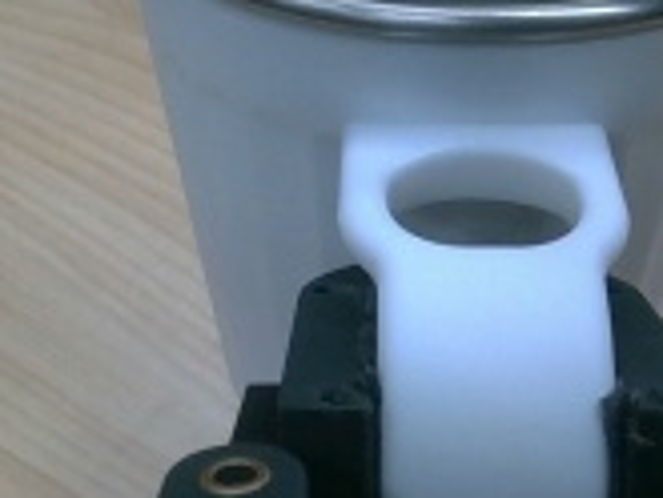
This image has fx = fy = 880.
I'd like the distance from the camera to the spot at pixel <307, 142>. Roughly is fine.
~4 inches

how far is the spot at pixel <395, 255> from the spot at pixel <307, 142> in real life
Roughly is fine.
~1 inch

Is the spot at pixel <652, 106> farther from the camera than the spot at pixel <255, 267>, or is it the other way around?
The spot at pixel <255, 267>

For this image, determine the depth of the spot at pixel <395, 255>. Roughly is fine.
~3 inches

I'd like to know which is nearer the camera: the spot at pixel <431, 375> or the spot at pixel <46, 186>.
The spot at pixel <431, 375>

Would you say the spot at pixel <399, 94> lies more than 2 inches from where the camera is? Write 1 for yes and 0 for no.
1

